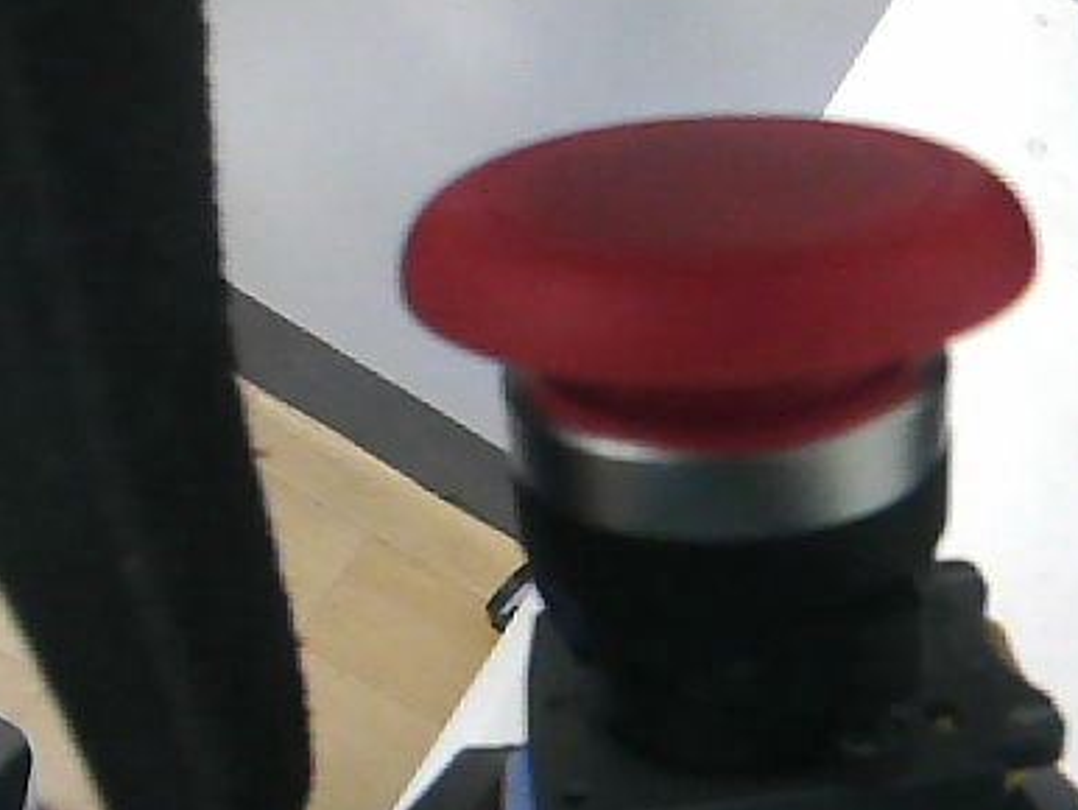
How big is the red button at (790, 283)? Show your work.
Real size ≈ 3.6 cm
Edges: (403, 283), (1026, 283)
Size in pixels = 1026 − 403 = 623 px
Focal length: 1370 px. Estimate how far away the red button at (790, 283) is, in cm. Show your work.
Distance from the camera = focal length × real size ÷ size in pixels = 1370 × 3.6 ÷ 623 = 7.9 cm
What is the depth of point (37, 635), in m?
0.075
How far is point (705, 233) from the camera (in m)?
0.076
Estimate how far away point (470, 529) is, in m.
1.268
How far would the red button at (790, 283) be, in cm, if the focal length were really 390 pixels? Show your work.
Distance from the camera = focal length × real size ÷ size in pixels = 390 × 3.6 ÷ 623 = 2.3 cm
